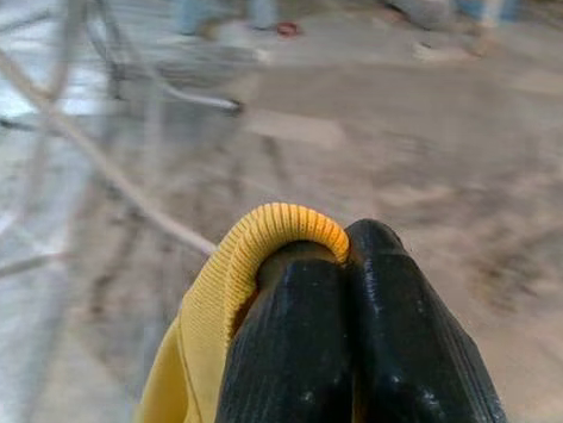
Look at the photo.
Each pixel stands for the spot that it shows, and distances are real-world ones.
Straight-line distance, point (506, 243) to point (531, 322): 0.193 metres.
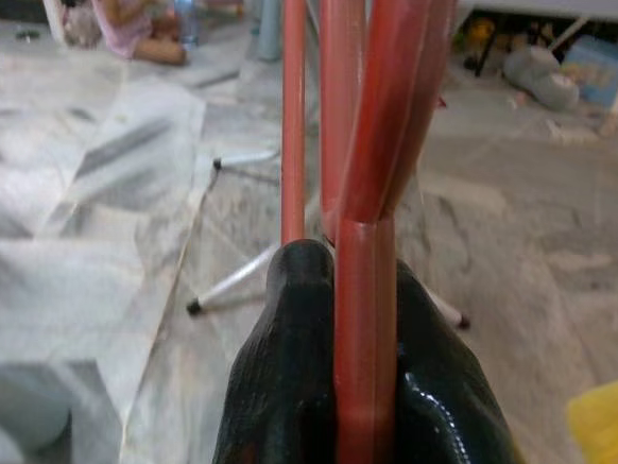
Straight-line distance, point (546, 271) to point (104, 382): 1.046 metres.
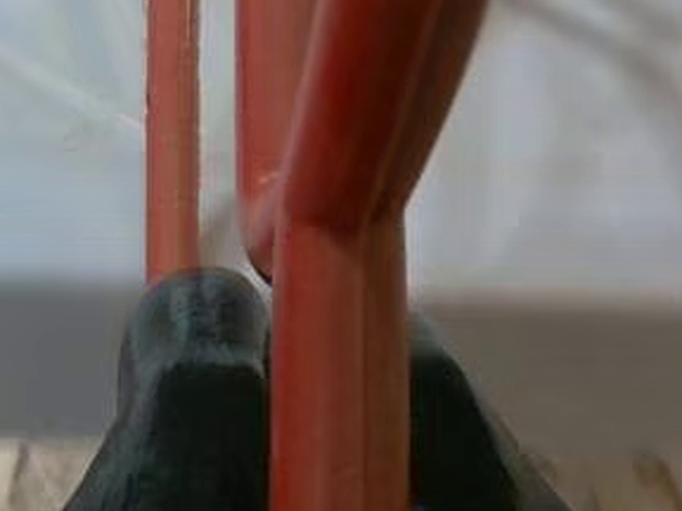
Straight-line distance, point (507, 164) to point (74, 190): 0.078 metres.
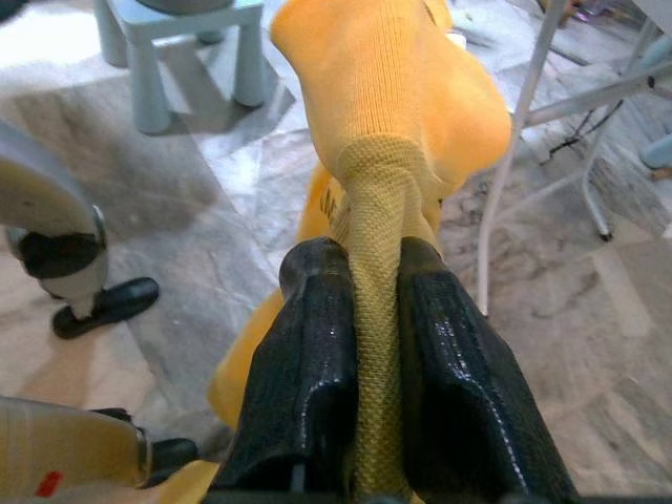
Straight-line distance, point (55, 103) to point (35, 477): 0.943 metres.
